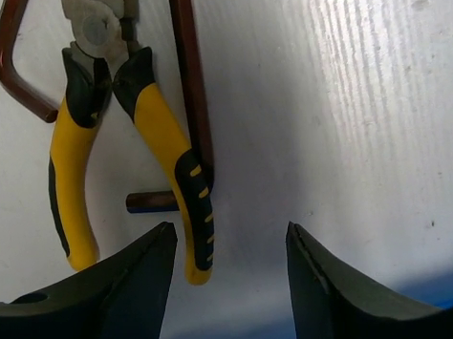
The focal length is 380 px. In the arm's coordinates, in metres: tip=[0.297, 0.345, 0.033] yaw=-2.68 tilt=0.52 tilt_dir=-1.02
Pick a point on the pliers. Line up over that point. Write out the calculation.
Pliers: at (104, 62)
Going straight down, the gripper lands at: (233, 212)
Offset right in the image ≈ -0.045 m
Offset up in the image ≈ 0.064 m
Image right, in the arm's axes = (cos(yaw), sin(yaw)) = (cos(-2.68), sin(-2.68)) = (-0.895, -0.445)
Image up, in the arm's axes = (-sin(yaw), cos(yaw)) = (0.445, -0.895)
Move = offset right × image right + offset up × image up = -0.045 × (-0.895, -0.445) + 0.064 × (0.445, -0.895) = (0.069, -0.037) m
Target = tip + move = (0.297, 0.345) + (0.069, -0.037) = (0.366, 0.308) m
Distance to move = √(0.069² + (-0.037)²) = 0.078 m
Lined up already (within 0.02 m)? 0.078 ≥ 0.02, so no
